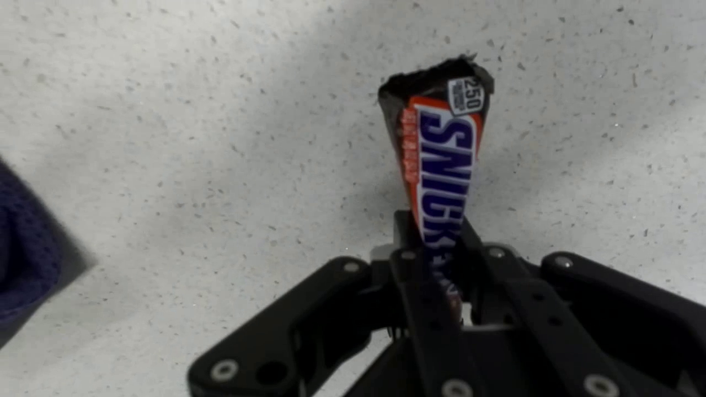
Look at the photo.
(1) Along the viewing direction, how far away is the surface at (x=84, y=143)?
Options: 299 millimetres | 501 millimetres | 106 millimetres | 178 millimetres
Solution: 178 millimetres
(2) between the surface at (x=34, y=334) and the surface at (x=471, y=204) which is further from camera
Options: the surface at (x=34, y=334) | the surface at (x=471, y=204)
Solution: the surface at (x=34, y=334)
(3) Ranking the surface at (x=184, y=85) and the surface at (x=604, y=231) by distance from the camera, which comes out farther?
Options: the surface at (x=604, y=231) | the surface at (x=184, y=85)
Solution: the surface at (x=604, y=231)
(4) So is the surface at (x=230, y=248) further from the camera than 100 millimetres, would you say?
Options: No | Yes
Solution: Yes
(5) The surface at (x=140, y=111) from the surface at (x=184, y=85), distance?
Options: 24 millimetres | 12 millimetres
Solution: 24 millimetres
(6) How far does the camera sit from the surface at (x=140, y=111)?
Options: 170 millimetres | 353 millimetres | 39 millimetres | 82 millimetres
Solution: 170 millimetres
